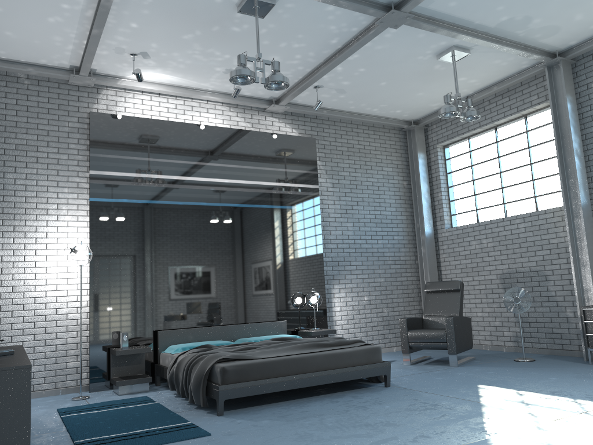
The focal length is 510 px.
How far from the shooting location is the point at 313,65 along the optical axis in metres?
6.80

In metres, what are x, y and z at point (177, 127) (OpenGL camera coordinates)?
(-1.66, 1.32, -7.15)

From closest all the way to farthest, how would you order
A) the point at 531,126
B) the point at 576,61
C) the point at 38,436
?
the point at 38,436
the point at 576,61
the point at 531,126

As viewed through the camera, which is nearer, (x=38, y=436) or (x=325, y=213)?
(x=38, y=436)

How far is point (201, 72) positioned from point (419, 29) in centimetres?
282

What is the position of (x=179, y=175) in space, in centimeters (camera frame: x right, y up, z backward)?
(-161, 64, -706)

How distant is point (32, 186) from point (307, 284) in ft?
13.0

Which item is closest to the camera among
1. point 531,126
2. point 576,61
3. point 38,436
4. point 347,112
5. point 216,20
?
point 38,436

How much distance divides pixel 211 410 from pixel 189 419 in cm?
36

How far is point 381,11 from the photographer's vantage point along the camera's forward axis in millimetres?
5380

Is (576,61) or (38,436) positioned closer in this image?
(38,436)

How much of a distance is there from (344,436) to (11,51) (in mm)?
5589

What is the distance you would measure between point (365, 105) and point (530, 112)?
2.48 metres

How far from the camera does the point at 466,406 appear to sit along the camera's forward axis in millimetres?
4308

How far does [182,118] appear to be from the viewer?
24.2 feet

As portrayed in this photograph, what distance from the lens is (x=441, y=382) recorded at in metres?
5.50

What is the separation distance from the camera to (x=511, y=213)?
793cm

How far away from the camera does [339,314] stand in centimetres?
815

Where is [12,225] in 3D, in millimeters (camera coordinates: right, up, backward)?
(-3384, -31, -6118)

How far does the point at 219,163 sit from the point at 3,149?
8.86 feet

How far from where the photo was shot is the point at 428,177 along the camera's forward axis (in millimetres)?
9249

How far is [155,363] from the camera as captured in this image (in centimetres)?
653
